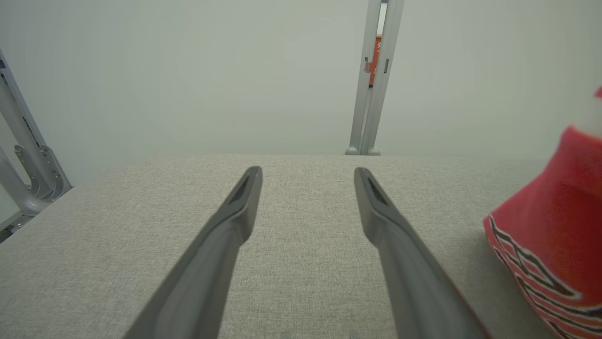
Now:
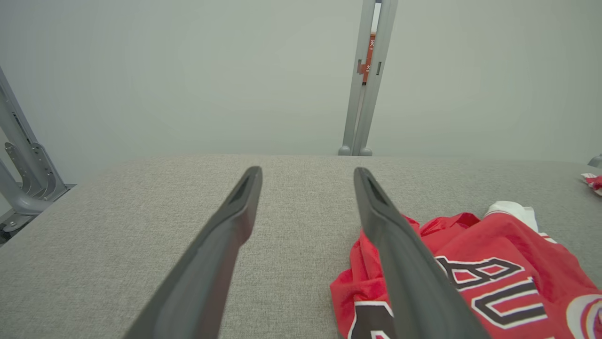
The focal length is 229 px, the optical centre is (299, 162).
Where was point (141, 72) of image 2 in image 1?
[146, 74]
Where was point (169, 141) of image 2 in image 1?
[173, 143]
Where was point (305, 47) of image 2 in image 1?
[310, 46]
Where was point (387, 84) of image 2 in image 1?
[395, 82]
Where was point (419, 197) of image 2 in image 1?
[431, 197]
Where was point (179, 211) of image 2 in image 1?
[176, 210]
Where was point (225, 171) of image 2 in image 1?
[226, 170]
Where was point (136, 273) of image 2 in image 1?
[126, 275]
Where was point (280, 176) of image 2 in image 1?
[283, 175]
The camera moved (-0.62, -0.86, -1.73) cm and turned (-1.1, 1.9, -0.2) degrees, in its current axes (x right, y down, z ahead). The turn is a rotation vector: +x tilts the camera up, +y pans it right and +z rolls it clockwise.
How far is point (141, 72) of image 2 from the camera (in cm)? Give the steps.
Match in image 1: (146, 74)
Lens distortion: small
Corrected for the turn = (146, 74) rotated by (1.1, -1.9, 0.2) degrees = (134, 66)
Disparity in x = 134 - 141 = -7 px, too small to triangulate
Depth ≈ 60.7 cm
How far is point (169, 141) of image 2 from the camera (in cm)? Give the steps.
Match in image 1: (173, 143)
Lens distortion: small
Corrected for the turn = (173, 143) rotated by (1.1, -1.9, 0.2) degrees = (163, 138)
Disparity in x = 163 - 169 = -6 px, too small to triangulate
Depth ≈ 71.3 cm
